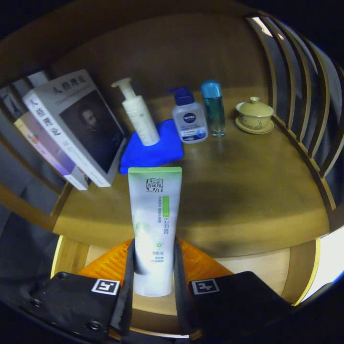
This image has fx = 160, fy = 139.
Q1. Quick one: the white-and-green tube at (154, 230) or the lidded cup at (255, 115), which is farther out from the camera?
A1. lidded cup

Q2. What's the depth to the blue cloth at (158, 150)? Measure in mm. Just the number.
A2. 336

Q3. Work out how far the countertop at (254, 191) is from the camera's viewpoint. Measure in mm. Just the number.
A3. 238

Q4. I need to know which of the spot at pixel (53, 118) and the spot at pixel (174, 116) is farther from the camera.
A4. spot at pixel (174, 116)

